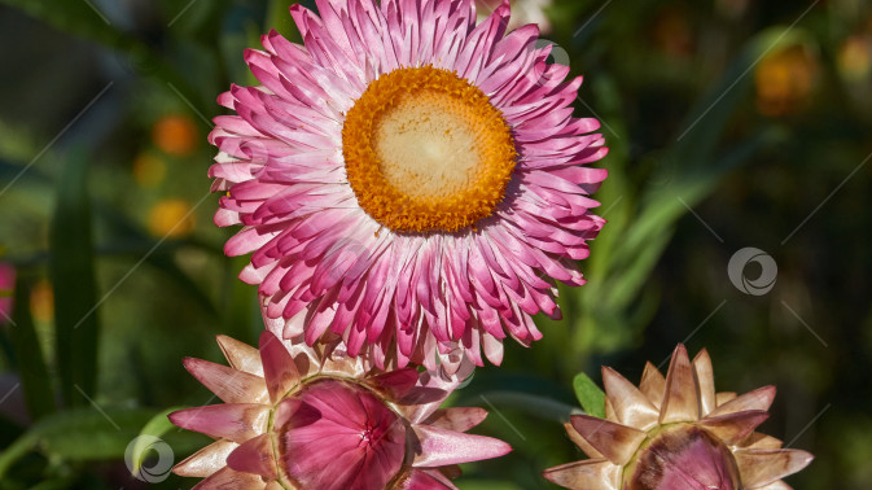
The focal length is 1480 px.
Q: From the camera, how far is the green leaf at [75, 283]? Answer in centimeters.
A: 22.8 centimeters
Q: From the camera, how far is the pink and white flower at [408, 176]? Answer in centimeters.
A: 19.4 centimeters
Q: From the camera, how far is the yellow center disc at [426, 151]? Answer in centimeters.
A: 19.7 centimeters
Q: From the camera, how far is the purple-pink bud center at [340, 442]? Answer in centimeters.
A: 17.9 centimeters
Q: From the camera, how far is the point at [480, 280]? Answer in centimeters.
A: 18.9 centimeters
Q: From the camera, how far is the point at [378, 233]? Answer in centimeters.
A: 19.1 centimeters
